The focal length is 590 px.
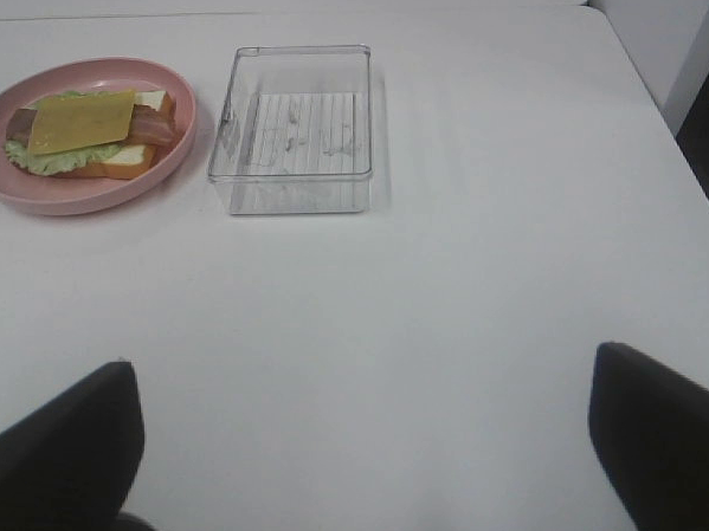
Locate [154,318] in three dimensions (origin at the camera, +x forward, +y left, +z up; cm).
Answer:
(43.9, 14.7, -3.9)

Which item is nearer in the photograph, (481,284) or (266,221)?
(481,284)

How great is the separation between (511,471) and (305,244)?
22.6cm

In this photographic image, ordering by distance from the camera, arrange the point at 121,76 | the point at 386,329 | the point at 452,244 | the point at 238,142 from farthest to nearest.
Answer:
the point at 121,76 → the point at 238,142 → the point at 452,244 → the point at 386,329

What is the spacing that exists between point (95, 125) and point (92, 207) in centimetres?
8.3

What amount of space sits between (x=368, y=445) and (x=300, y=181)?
0.675ft

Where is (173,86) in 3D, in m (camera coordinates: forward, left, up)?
(0.581, 0.179, 0.177)

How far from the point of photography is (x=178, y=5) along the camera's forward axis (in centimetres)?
71.3

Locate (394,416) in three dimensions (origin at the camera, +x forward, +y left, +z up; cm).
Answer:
(38.5, -2.6, -9.7)

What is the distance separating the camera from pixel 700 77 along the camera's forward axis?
53.5 centimetres

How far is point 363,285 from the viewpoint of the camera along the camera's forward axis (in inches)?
17.76

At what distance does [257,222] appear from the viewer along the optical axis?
1.622 ft

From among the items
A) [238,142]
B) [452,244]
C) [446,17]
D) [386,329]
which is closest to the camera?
[386,329]

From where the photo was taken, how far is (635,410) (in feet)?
0.344

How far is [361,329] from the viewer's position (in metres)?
0.427

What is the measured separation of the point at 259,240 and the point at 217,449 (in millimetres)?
172

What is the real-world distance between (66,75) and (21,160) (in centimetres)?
14.0

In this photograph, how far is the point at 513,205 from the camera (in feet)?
1.632

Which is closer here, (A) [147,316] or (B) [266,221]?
(A) [147,316]

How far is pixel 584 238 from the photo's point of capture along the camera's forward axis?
474 millimetres

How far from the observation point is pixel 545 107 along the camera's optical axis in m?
0.576

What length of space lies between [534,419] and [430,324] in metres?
0.093

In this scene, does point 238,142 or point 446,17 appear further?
point 446,17
